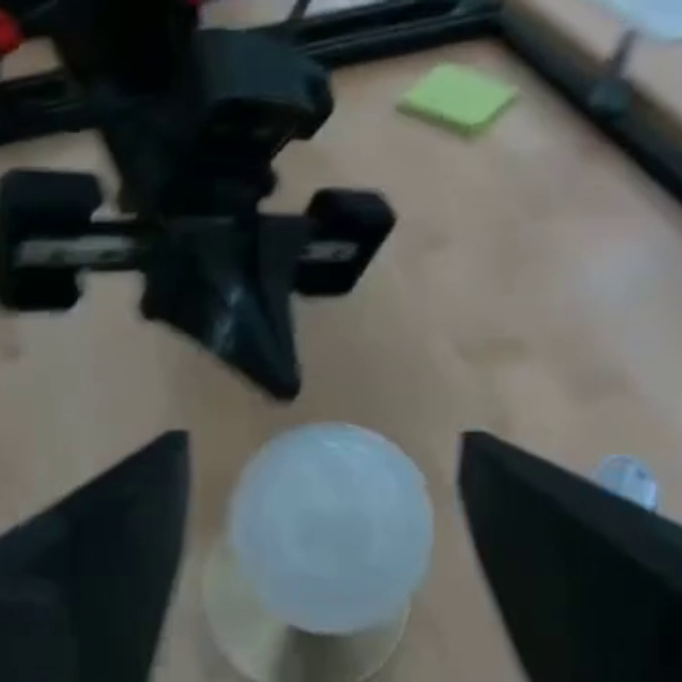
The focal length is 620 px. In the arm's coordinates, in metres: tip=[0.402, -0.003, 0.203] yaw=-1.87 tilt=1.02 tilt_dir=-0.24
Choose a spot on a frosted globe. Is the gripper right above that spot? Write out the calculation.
Frosted globe: at (330, 531)
Where the gripper would land: (329, 582)
Offset right in the picture ≈ 0.001 m
Offset up in the picture ≈ 0.013 m
Picture right, in the arm's axes = (cos(yaw), sin(yaw)) = (cos(-1.87), sin(-1.87)) = (-0.295, -0.956)
Picture up, in the arm's axes = (-sin(yaw), cos(yaw)) = (0.956, -0.295)
Move = offset right * picture right + offset up * picture up = 0.001 * (-0.295, -0.956) + 0.013 * (0.956, -0.295) = (0.012, -0.005) m
Target = tip + move = (0.402, -0.003) + (0.012, -0.005) = (0.414, -0.008) m
Length of the move = sqrt(0.012^2 + (-0.005)^2) = 0.013 m
Lined up (within 0.02 m)? 0.013 < 0.02, so yes
